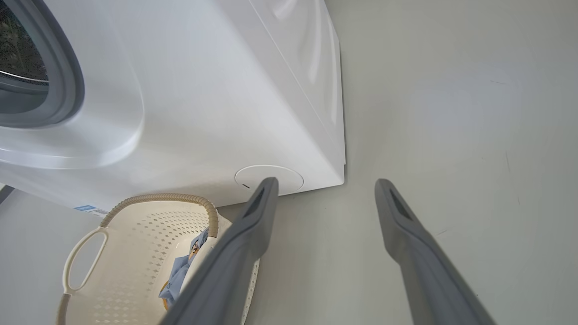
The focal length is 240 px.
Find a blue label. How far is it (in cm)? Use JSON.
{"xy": [89, 210], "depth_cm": 49.3}
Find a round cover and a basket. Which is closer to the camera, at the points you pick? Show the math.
Round cover: at (289, 178), depth: about 38.3 cm
Basket: at (134, 226), depth: about 44.7 cm
Compare the depths: 38.3 < 44.7
Closer to the camera: round cover
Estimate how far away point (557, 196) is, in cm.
29.2
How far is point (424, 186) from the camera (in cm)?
36.6
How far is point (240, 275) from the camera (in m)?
0.07
